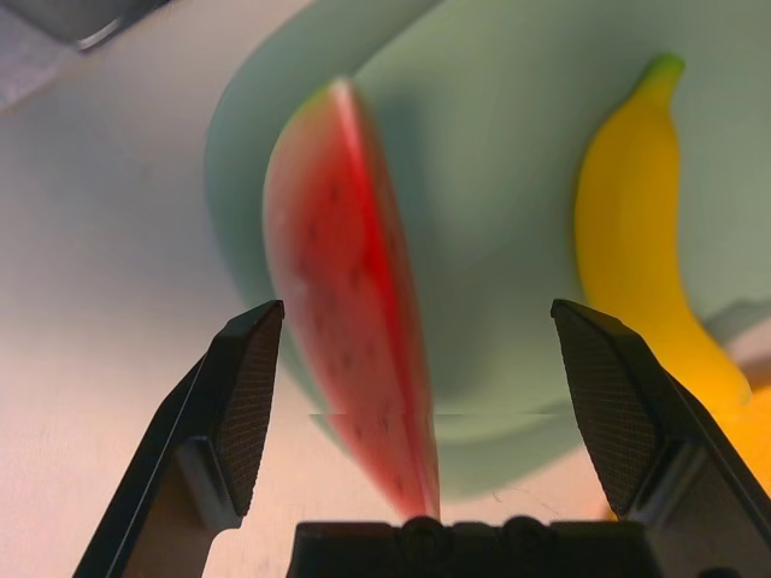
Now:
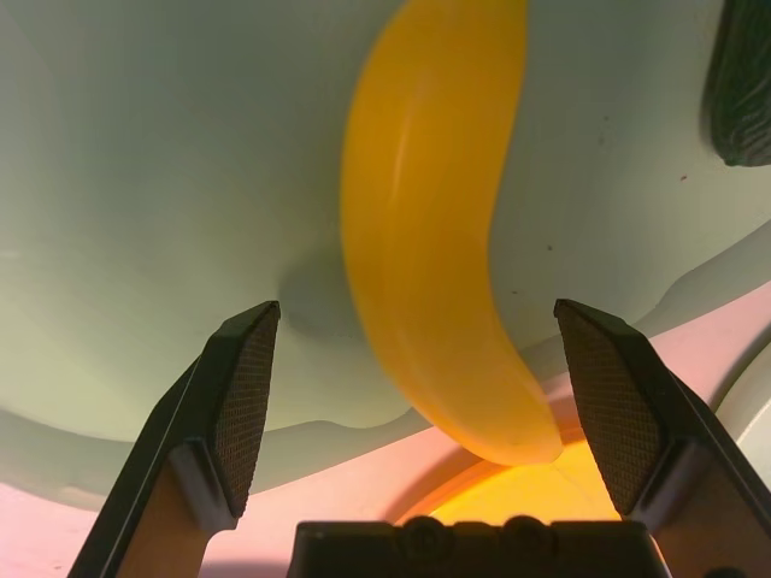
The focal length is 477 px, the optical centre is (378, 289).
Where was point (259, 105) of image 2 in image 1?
[511, 199]
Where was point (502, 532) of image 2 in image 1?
on the gripper
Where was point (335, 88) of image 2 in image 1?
[554, 179]
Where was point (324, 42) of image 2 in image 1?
[546, 155]
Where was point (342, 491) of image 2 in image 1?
[575, 473]
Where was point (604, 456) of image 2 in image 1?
on the gripper
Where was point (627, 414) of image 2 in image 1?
on the gripper
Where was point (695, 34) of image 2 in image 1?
out of view
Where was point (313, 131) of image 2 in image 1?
[543, 208]
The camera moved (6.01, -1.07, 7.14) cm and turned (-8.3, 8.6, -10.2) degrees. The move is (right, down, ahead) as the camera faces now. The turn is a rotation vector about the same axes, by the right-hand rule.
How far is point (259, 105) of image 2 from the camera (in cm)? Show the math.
In image 1: (511, 199)
Lens distortion: small
With the camera's turn undone = (511, 199) rotated by (8.3, -8.6, 10.2) degrees = (460, 149)
Disparity in x = 460 − 259 = 201 px
Pixels from centre = 460 − 378 = 82 px
Depth = (focal length × move right − pixels from centre × move ahead) / disparity = (477 × 6.01 − 82 × 7.14) / 201 = (2866.77 − 585.48) / 201 = 2281.29 / 201 = 11.3 cm
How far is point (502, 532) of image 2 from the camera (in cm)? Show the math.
In image 1: it moves with the camera, so can't triangulate
Estimated depth ≈ 6.2 cm
